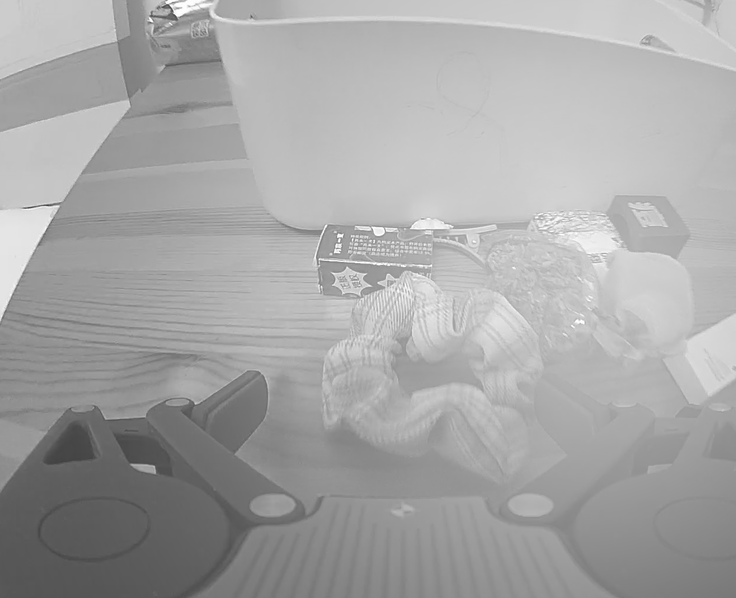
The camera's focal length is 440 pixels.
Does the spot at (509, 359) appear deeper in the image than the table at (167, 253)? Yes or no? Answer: No.
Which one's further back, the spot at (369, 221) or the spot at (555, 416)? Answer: The spot at (369, 221).
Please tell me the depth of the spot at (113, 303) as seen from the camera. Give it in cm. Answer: 20.7cm.
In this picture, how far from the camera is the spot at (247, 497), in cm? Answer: 6.5cm.
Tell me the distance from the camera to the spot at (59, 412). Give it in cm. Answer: 16.9cm.
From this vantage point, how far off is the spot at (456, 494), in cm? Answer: 15.2cm.
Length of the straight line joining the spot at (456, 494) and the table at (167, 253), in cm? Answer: 19.0cm.
